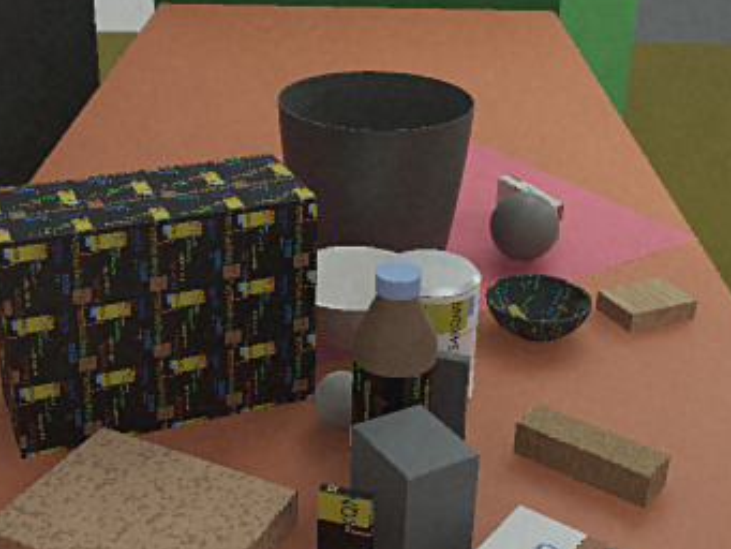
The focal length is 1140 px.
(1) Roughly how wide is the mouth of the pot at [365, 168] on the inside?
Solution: 7.1 inches
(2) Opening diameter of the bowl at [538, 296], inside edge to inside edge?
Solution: 3.2 inches
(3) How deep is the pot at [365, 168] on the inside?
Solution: 6.0 inches
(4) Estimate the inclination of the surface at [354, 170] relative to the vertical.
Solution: 6 deg
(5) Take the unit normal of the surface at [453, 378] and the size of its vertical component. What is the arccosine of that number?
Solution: 90 deg
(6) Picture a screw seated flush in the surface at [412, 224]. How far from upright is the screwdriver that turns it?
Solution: 82 deg
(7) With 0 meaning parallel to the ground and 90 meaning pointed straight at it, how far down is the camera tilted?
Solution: 26 deg
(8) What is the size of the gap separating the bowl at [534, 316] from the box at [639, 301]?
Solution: 1.2 inches
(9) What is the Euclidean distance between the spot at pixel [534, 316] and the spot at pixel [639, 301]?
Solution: 3.6 inches
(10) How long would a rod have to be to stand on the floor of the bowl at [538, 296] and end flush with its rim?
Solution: 1.2 inches
